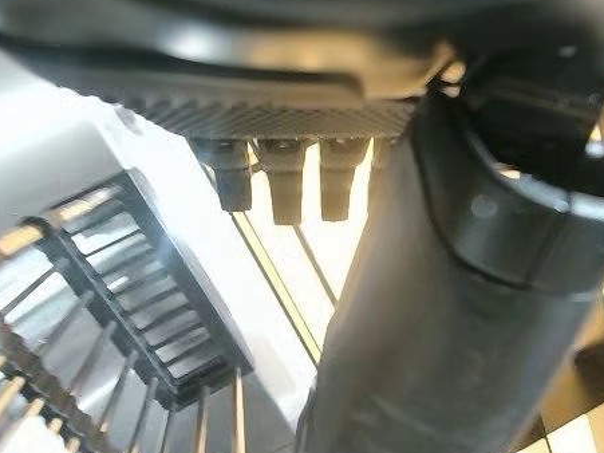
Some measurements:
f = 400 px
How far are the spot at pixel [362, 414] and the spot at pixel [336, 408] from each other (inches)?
0.2 inches
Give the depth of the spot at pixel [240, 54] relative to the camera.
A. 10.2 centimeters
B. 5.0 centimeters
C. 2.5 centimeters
B. 5.0 centimeters
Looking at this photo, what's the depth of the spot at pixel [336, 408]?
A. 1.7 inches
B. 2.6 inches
B. 2.6 inches
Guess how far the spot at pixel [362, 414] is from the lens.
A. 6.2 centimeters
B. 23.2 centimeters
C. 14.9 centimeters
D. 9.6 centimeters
A. 6.2 centimeters
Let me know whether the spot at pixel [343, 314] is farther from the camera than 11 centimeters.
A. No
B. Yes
A. No
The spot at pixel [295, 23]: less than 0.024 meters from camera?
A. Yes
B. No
B. No
